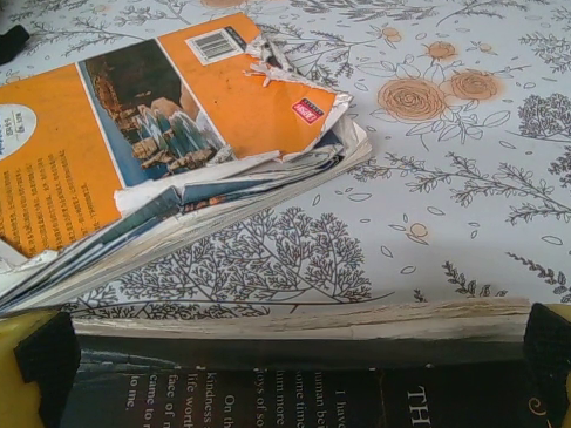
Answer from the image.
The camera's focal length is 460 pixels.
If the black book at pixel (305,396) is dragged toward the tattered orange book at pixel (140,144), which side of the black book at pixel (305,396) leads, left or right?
Left
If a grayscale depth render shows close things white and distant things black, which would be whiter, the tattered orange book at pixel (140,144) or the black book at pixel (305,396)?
The black book
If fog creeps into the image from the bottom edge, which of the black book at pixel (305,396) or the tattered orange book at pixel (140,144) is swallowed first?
The black book
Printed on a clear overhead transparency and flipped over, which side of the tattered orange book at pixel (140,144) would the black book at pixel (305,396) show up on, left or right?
Left
